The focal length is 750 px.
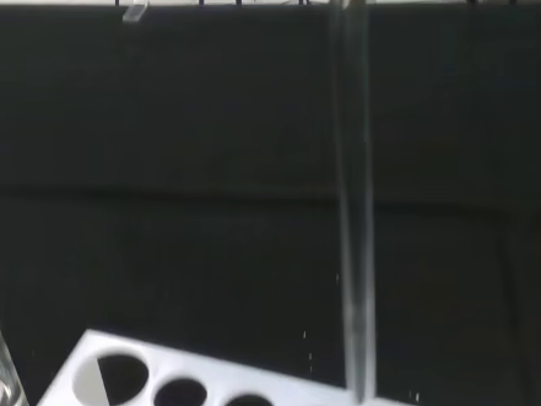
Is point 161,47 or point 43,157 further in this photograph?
point 161,47

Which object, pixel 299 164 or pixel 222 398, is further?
pixel 299 164

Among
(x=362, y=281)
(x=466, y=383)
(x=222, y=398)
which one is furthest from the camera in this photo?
(x=362, y=281)

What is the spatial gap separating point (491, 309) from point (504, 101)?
24.0cm

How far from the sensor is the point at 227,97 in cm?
65.5

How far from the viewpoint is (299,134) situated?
604 mm

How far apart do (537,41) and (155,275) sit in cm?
43.9

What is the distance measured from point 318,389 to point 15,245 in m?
0.29

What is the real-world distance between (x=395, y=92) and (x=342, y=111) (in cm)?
5.5

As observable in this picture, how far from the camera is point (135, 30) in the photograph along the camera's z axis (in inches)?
30.35

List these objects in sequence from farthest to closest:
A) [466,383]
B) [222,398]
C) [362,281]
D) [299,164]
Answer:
1. [299,164]
2. [362,281]
3. [466,383]
4. [222,398]

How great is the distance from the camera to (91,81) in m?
0.69

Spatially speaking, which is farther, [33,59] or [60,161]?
[33,59]

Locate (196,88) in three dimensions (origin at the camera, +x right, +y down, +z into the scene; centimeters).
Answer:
(-6.6, -10.3, 66.9)

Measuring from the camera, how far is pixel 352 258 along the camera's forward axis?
1.588ft

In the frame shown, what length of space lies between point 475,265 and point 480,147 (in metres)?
0.13

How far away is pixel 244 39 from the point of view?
0.74 m

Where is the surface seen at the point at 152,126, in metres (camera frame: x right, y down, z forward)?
(-0.099, -0.064, 0.623)

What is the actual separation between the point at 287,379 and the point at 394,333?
0.15 meters

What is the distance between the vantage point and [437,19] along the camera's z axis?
0.76 meters

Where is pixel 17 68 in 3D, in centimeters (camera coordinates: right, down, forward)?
(-24.4, -13.1, 71.4)

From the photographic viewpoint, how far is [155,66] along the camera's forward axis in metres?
0.71

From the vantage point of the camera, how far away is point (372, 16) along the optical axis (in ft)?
2.52
